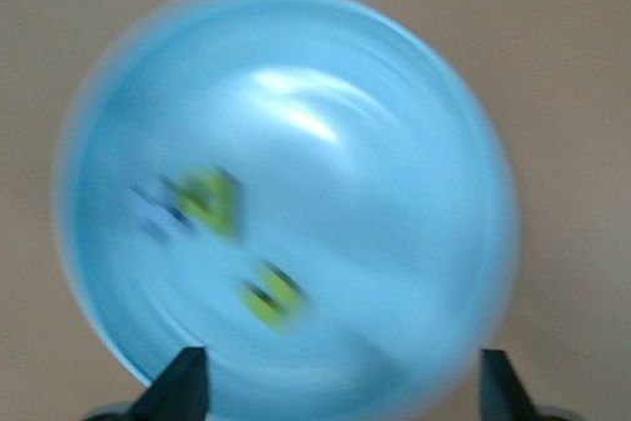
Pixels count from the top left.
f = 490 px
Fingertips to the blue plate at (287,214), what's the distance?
9.3 centimetres

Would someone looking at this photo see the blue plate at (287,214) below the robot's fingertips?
no

